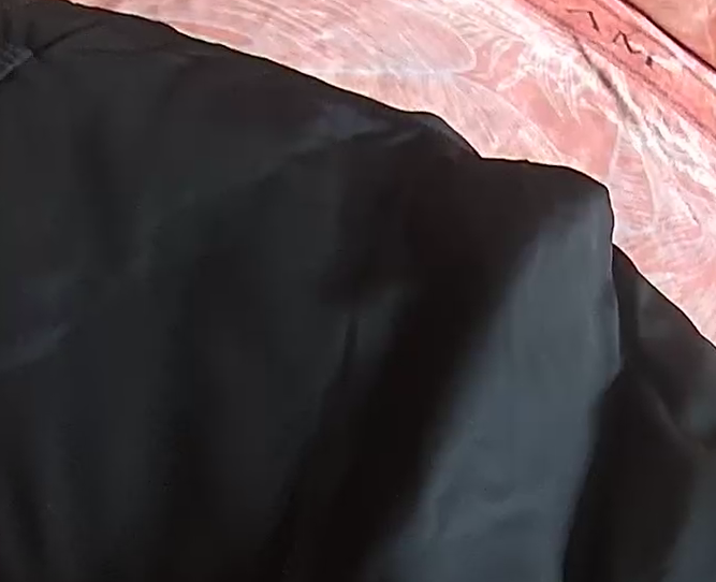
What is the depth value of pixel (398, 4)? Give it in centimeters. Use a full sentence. Pixel (398, 4) has a depth from the camera of 38.9 cm.
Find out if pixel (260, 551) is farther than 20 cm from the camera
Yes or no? No
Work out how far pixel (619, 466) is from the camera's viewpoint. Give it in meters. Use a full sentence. Pixel (619, 466) is at a depth of 0.181 m.
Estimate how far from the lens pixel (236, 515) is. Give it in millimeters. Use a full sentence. From the lens, pixel (236, 515) is about 133 mm away.
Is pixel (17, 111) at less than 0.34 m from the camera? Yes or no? Yes
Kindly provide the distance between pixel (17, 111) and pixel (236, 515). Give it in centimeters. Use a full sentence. The 3D distance between pixel (17, 111) and pixel (236, 515) comes to 13.4 cm.
